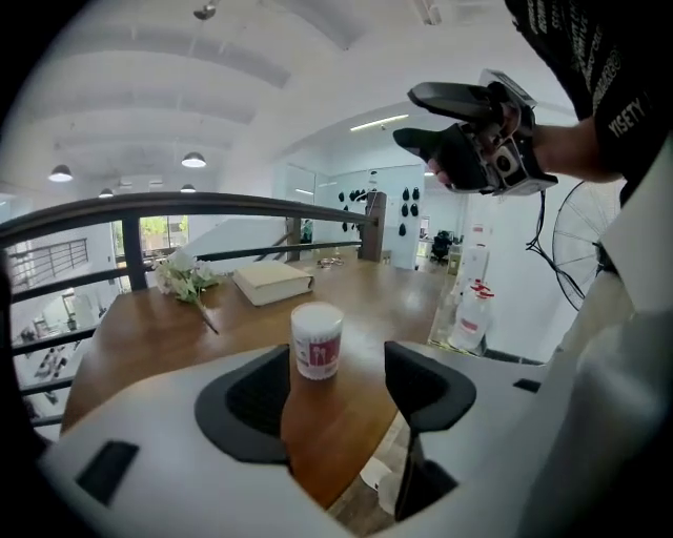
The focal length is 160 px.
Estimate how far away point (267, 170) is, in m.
2.712
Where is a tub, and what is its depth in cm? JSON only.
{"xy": [317, 342], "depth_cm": 14.7}
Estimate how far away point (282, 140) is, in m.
2.139
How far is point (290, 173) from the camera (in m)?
3.368
